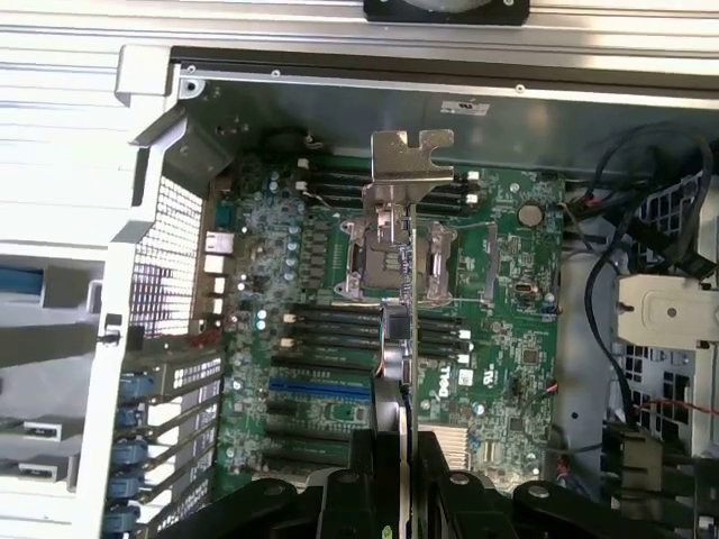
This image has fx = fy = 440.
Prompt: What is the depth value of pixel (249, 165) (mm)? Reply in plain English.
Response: The distance from the camera to pixel (249, 165) is 406 millimeters.

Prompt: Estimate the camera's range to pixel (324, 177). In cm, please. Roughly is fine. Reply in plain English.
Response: Pixel (324, 177) has a depth from the camera of 40 centimeters.

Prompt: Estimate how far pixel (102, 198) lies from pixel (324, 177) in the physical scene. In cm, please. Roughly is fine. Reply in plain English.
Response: The segment joining pixel (324, 177) and pixel (102, 198) has a length of 23 centimeters.

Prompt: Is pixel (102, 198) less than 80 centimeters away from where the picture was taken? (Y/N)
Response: Y

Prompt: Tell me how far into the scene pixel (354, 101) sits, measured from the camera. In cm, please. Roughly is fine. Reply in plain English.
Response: The distance from the camera to pixel (354, 101) is 27 centimeters.

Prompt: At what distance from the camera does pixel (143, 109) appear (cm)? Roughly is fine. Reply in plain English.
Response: From where the picture was taken, pixel (143, 109) is about 26 centimeters away.

